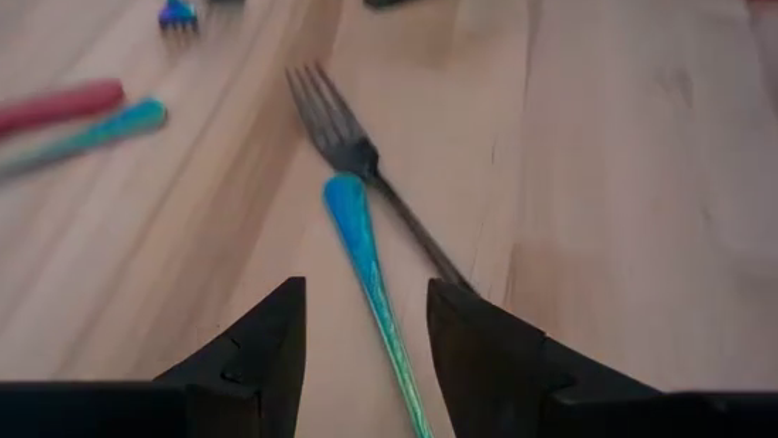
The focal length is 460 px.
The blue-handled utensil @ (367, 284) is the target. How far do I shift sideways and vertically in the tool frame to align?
right by 0.1 inches / down by 1.3 inches
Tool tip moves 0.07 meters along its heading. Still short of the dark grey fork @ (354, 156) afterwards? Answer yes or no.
yes
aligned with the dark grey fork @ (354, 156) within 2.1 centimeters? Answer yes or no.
yes
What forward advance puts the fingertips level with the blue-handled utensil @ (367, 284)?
approx. 2.9 inches
